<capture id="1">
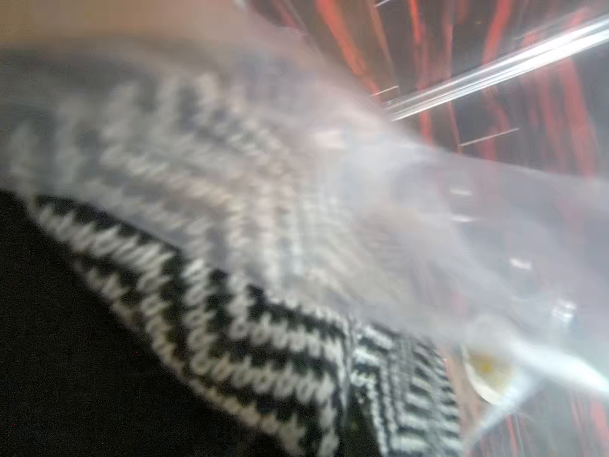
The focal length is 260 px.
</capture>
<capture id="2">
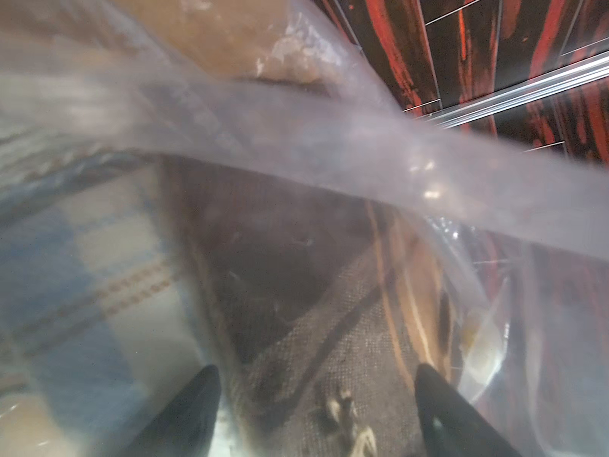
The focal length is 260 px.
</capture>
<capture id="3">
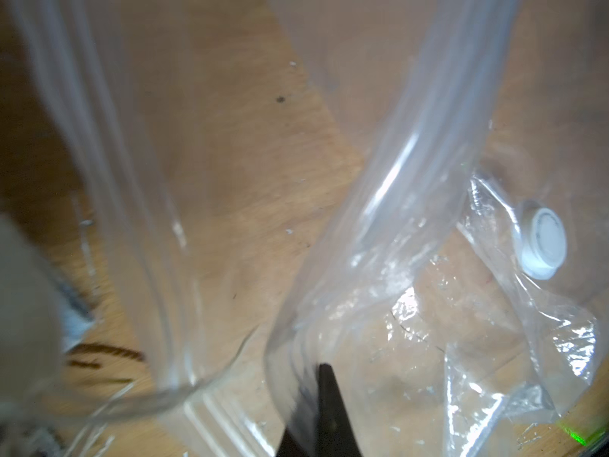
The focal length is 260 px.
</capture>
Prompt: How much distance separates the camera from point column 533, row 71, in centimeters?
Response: 21.2 cm

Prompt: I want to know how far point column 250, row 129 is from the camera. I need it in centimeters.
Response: 15.7 cm

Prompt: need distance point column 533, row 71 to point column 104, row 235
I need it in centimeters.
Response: 33.5 cm

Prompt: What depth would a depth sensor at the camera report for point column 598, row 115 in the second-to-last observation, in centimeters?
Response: 50.5 cm

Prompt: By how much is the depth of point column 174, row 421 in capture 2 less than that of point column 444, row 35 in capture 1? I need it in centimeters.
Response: 39.7 cm

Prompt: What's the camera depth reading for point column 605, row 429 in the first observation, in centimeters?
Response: 45.6 cm

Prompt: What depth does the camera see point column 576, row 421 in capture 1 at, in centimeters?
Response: 47.5 cm

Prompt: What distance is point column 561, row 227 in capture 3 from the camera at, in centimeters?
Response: 24.1 cm

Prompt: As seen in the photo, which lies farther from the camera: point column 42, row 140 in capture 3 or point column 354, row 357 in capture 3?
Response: point column 354, row 357 in capture 3

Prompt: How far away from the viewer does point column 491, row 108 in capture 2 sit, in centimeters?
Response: 60.5 cm

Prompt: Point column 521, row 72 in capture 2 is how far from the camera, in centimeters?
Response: 53.7 cm

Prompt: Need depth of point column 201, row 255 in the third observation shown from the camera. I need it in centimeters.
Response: 15.9 cm

